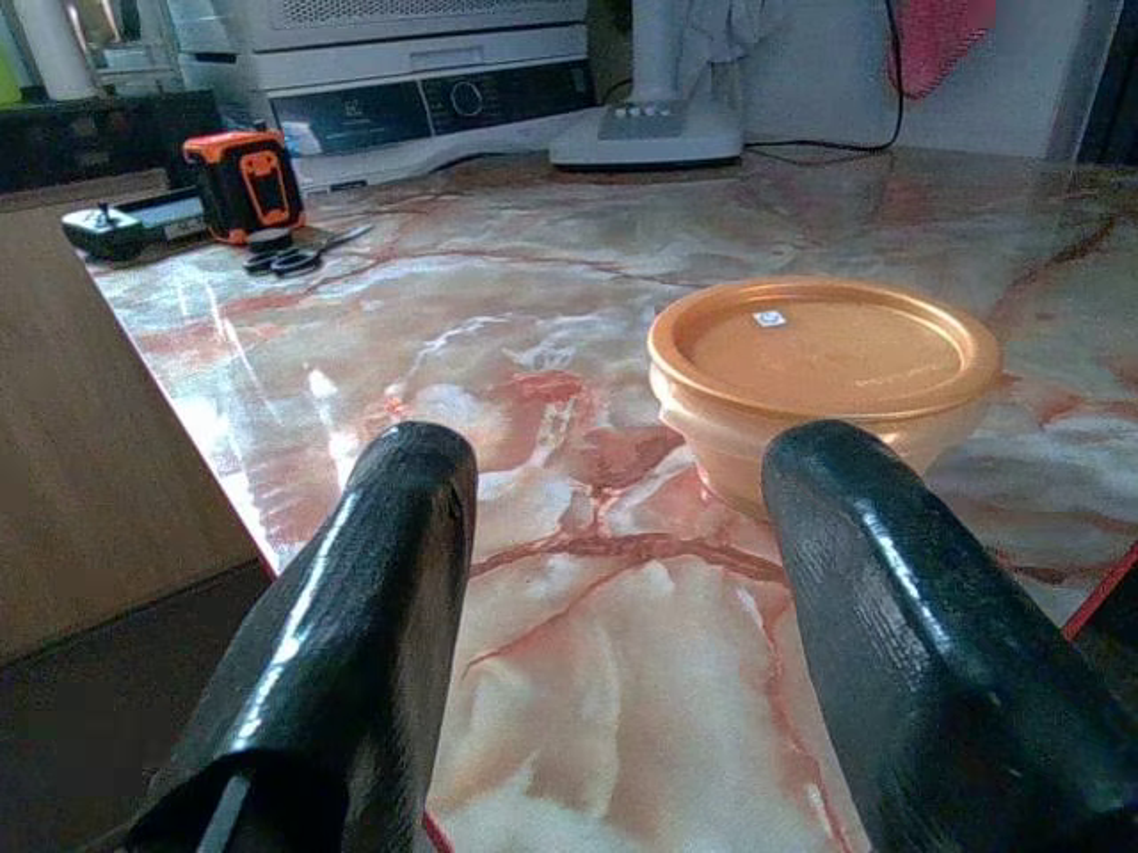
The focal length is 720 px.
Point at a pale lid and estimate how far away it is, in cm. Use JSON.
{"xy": [792, 345], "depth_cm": 27.4}
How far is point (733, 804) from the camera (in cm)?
17.3
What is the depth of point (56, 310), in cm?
93.5
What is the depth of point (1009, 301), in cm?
41.2
